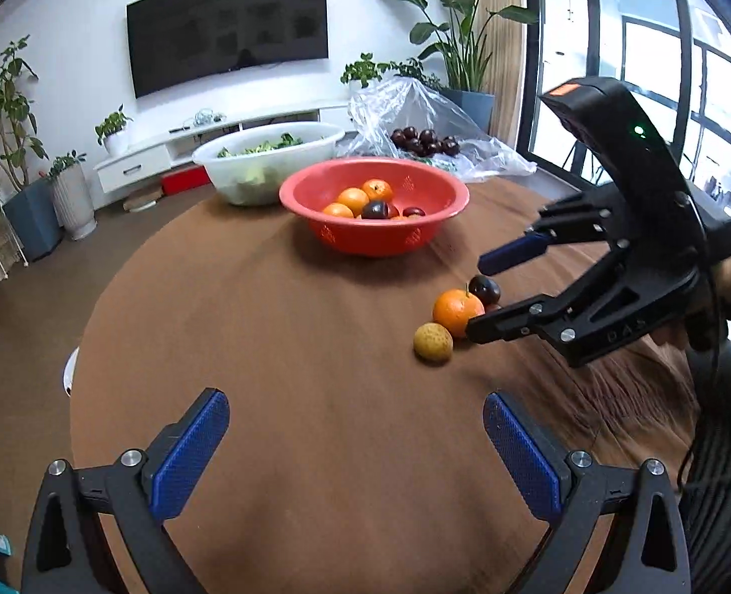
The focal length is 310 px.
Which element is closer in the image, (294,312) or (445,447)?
(445,447)

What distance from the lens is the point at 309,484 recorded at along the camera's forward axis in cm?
14.3

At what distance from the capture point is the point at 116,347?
209mm

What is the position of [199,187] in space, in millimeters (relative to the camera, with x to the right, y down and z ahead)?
(-1103, -741, 1772)

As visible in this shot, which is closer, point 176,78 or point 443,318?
point 443,318

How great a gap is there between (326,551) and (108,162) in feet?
7.213

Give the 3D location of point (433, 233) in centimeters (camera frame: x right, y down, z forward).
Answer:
(6.6, -6.1, 28.8)

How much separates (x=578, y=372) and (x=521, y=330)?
101mm

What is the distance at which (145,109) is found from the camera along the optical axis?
1410mm

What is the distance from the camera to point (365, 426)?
172 millimetres

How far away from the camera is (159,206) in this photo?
63.52 inches

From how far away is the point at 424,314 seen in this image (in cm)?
24.4

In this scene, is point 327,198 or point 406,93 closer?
point 327,198

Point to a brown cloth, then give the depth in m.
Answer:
(314,383), 0.195 m

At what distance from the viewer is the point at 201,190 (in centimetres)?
173.2

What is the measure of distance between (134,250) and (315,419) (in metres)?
1.575

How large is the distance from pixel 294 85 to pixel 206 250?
2.064 metres

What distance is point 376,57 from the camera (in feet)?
5.899
